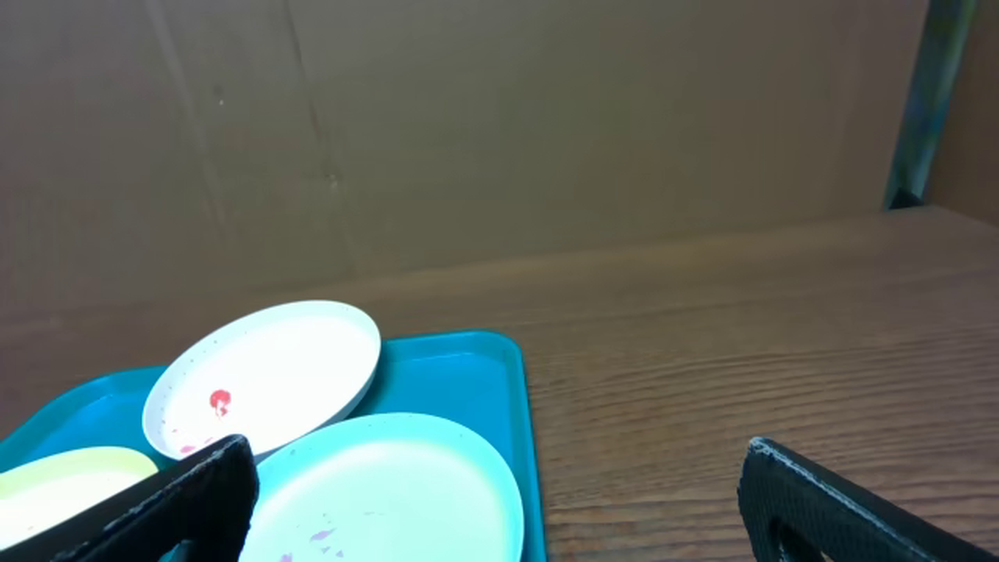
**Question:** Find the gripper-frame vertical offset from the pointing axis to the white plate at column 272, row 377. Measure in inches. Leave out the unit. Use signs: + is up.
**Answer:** -7.4

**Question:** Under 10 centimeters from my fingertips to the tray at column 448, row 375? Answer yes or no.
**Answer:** No

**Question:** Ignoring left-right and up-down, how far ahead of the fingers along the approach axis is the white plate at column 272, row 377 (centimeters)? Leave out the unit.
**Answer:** 29.0

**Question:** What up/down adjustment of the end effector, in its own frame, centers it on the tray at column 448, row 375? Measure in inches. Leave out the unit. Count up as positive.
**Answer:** -7.0

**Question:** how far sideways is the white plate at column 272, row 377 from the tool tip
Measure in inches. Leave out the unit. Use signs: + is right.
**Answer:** -7.7

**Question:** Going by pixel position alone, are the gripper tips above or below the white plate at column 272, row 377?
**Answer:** Below

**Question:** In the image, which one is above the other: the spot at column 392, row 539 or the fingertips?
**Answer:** The fingertips

